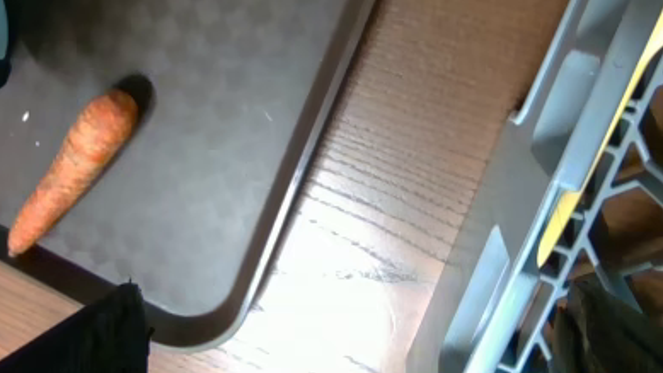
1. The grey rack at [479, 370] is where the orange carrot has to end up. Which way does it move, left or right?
right
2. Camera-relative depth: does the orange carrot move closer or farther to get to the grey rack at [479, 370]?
closer
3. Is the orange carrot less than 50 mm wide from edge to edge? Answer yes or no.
yes
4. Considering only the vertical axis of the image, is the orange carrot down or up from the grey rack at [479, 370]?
up
